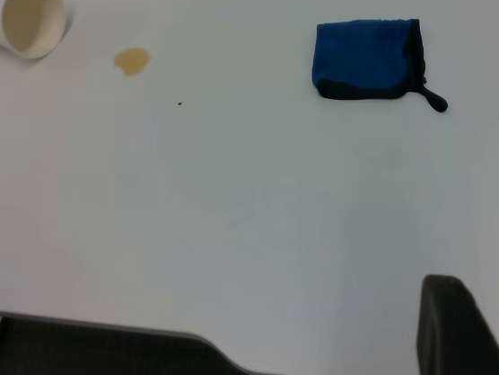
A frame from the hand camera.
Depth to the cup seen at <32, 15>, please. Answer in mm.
Roughly 617 mm.
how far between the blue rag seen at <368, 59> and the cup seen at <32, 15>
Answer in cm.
The distance is about 38 cm.
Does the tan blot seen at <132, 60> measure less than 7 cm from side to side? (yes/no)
yes
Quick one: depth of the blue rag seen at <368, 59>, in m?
Depth: 0.62 m.
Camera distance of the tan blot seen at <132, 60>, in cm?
64 cm from the camera.
